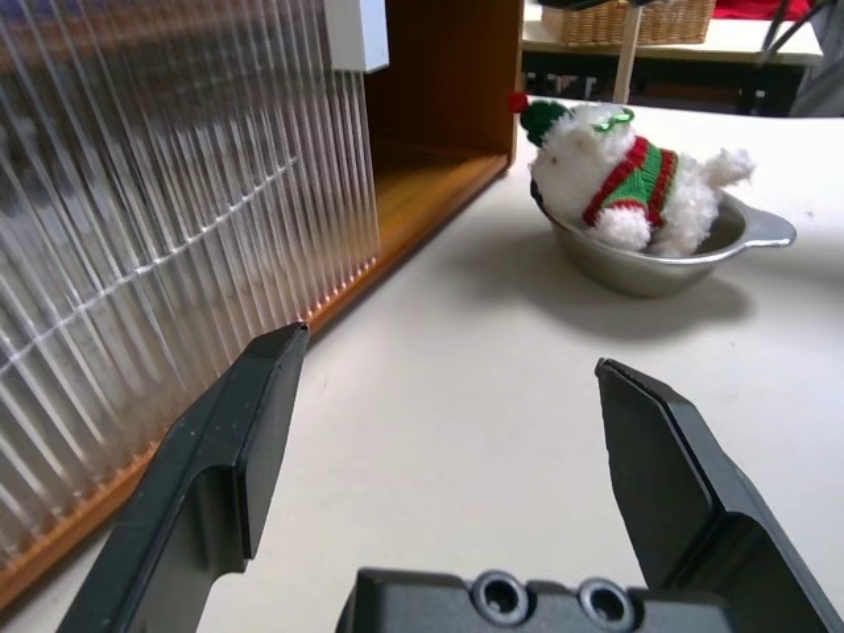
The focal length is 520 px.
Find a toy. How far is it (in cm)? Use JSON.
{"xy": [640, 197], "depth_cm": 29.2}
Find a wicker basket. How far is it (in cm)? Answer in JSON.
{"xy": [681, 20], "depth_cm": 80.0}
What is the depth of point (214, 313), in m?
0.219
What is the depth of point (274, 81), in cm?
21.1
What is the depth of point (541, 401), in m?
0.250
